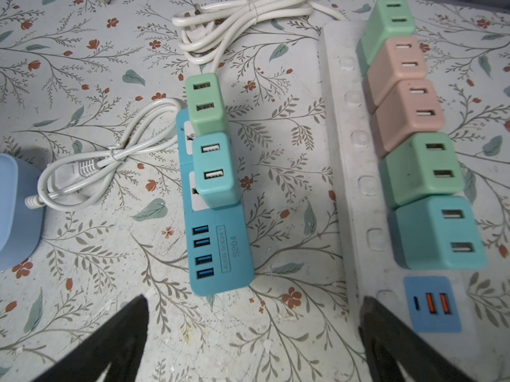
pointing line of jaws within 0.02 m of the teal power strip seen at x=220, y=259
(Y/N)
N
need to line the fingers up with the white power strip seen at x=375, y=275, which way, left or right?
right
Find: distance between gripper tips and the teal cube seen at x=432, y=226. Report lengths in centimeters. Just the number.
11.6
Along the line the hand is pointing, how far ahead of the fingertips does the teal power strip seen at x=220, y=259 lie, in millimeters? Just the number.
64
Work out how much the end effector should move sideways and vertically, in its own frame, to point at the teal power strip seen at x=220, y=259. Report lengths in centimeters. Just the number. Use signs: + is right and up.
-2.5, -3.5
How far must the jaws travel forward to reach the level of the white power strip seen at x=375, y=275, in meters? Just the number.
0.053
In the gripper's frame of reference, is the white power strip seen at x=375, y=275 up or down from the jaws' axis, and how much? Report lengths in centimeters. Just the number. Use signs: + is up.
-4.1
